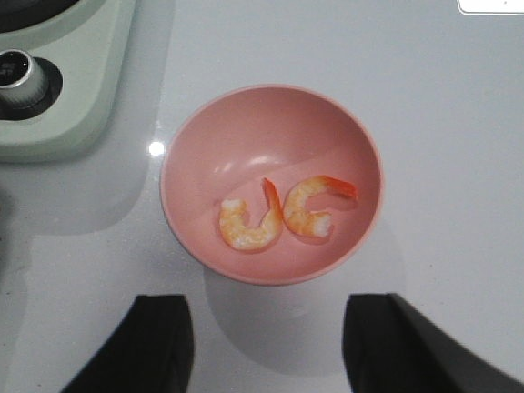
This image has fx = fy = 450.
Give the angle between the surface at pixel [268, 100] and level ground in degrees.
Approx. 69 deg.
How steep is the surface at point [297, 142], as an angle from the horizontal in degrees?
Approx. 57 deg.
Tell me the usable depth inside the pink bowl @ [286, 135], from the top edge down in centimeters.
Approx. 5.1 cm.
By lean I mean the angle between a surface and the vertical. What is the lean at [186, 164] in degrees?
Approx. 21 deg.
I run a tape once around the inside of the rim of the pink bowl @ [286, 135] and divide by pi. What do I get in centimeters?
Approx. 12.9 cm.
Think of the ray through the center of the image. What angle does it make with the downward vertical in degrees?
Approx. 25 deg.
